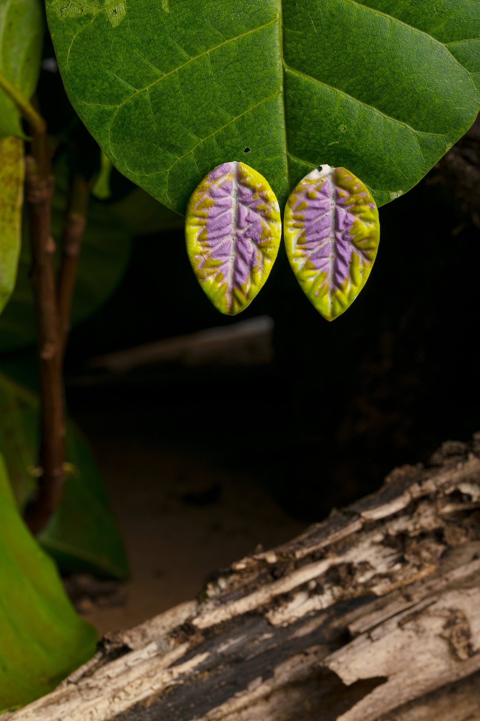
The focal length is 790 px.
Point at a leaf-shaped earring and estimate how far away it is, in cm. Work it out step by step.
Pixel: (331, 237)
Endpoints: (328, 165), (332, 319)
Size in pixels = √((332 − 328)² + (319 − 165)²) = 154 px
Physical size ≈ 2.8 cm
Depth = focal length × physical size ÷ size in pixels = 790 × 2.8 ÷ 154 = 14.4 cm
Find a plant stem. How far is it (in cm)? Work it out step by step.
Pixel: (45, 334)
Endpoints: (40, 126), (45, 524)
Size in pixels = √((45 − 40)² + (524 − 126)²) = 398 px
Physical size ≈ 11.5 cm
Depth = focal length × physical size ÷ size in pixels = 790 × 11.5 ÷ 398 = 22.8 cm
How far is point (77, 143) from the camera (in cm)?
20.7
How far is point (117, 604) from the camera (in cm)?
27.5
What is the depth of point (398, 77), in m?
0.140
